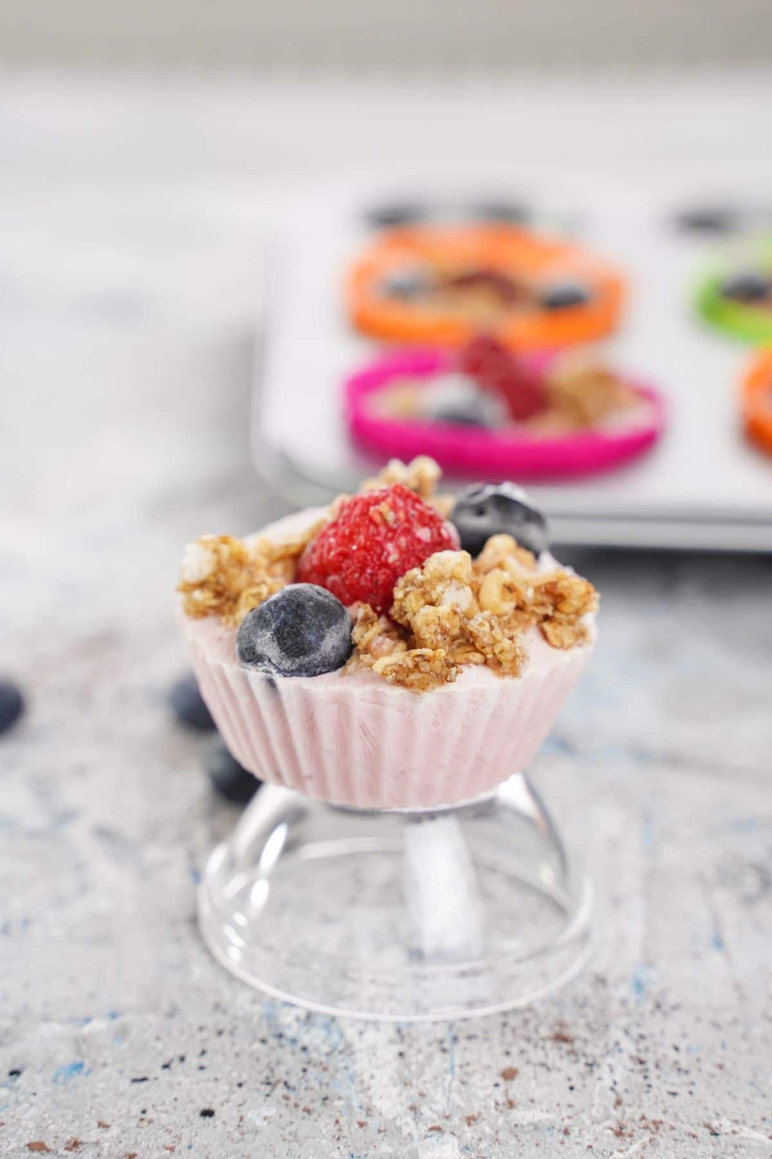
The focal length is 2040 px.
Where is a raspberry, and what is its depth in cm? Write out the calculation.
Location: (375, 545)
Edge pixels: (300, 582), (437, 512)
Apparent span = sqrt((437 - 300)^2 + (582 - 512)^2) = 154 px
Physical span ≈ 2.4 cm
Depth = focal length * physical span / apparent span = 2040 * 2.4 / 154 = 31.8 cm
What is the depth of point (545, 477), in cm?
45.2
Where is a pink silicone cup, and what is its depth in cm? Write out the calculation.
Location: (484, 440)
Edge pixels: (345, 404), (646, 450)
Apparent span = sqrt((646 - 345)^2 + (450 - 404)^2) = 304 px
Physical span ≈ 6.8 cm
Depth = focal length * physical span / apparent span = 2040 * 6.8 / 304 = 45.6 cm
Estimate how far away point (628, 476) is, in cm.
45.3
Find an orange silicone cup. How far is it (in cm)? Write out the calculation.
Location: (487, 257)
Edge pixels: (349, 281), (622, 295)
Apparent span = sqrt((622 - 349)^2 + (295 - 281)^2) = 273 px
Physical span ≈ 7.5 cm
Depth = focal length * physical span / apparent span = 2040 * 7.5 / 273 = 56.0 cm
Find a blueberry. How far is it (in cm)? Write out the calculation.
Location: (296, 633)
Edge pixels: (236, 643), (350, 624)
Apparent span = sqrt((350 - 236)^2 + (643 - 624)^2) = 116 px
Physical span ≈ 1.7 cm
Depth = focal length * physical span / apparent span = 2040 * 1.7 / 116 = 29.9 cm
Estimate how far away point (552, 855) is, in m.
0.349
